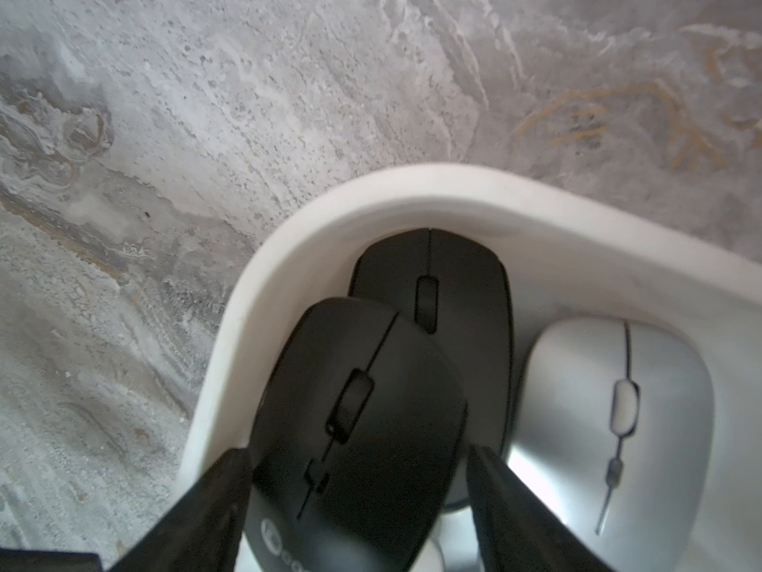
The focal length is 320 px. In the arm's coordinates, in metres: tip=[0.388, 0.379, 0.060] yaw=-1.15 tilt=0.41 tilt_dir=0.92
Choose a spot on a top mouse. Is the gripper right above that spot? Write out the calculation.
Top mouse: at (425, 270)
Spot straight below the gripper: (363, 464)
Offset right in the image ≈ 0.017 m
Offset up in the image ≈ 0.053 m
Image right, in the arm's axes = (cos(yaw), sin(yaw)) = (cos(-1.15), sin(-1.15)) = (0.408, -0.913)
Image up, in the arm's axes = (-sin(yaw), cos(yaw)) = (0.913, 0.408)
Move = offset right × image right + offset up × image up = 0.017 × (0.408, -0.913) + 0.053 × (0.913, 0.408) = (0.055, 0.006) m
New position = tip + move = (0.388, 0.379) + (0.055, 0.006) = (0.443, 0.385) m
Length of the move = √(0.055² + 0.006²) = 0.055 m
Lined up (within 0.02 m)? 0.055 ≥ 0.02, so no
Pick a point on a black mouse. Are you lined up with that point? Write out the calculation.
Black mouse: at (355, 439)
Spot straight below the gripper: (363, 464)
Offset right in the image ≈ 0.002 m
Offset up in the image ≈ 0.016 m
Image right, in the arm's axes = (cos(yaw), sin(yaw)) = (cos(-1.15), sin(-1.15)) = (0.408, -0.913)
Image up, in the arm's axes = (-sin(yaw), cos(yaw)) = (0.913, 0.408)
Move = offset right × image right + offset up × image up = 0.002 × (0.408, -0.913) + 0.016 × (0.913, 0.408) = (0.015, 0.005) m
New position = tip + move = (0.388, 0.379) + (0.015, 0.005) = (0.403, 0.384) m
Length of the move = √(0.015² + 0.005²) = 0.016 m
Lined up (within 0.02 m)? 0.016 < 0.02, so yes
